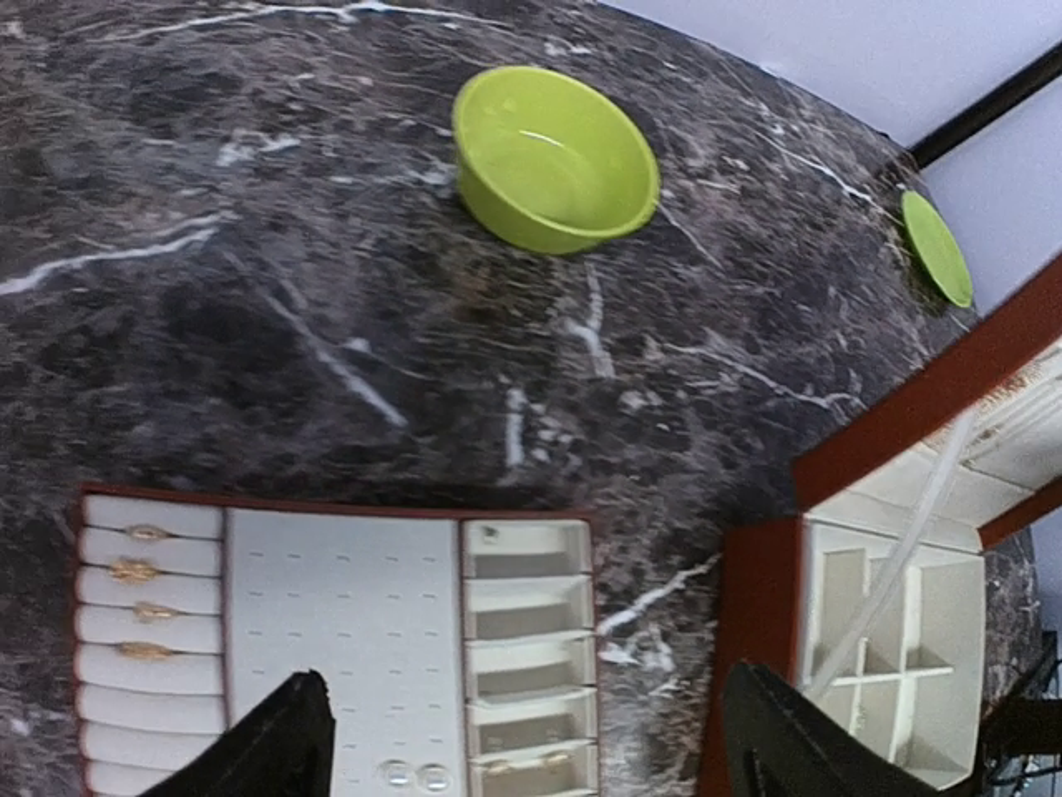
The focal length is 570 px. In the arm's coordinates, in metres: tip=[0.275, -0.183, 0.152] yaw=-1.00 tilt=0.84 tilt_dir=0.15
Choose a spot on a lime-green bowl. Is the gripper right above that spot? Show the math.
Lime-green bowl: pixel (558, 175)
Where the gripper would land: (395, 643)
Error right in the picture ≈ 0.082 m
Error up in the picture ≈ 0.246 m
Picture right, in the arm's axes = (cos(yaw), sin(yaw)) = (cos(-1.00), sin(-1.00)) = (0.540, -0.841)
Picture up, in the arm's axes = (-sin(yaw), cos(yaw)) = (0.841, 0.540)
Move = error right · picture right + error up · picture up = 0.082 · (0.540, -0.841) + 0.246 · (0.841, 0.540) = (0.251, 0.064) m
Target = tip + move = (0.275, -0.183) + (0.251, 0.064) = (0.526, -0.119) m
Distance to move = √(0.251² + 0.064²) = 0.259 m
Lined up (within 0.02 m)? 0.259 ≥ 0.02, so no
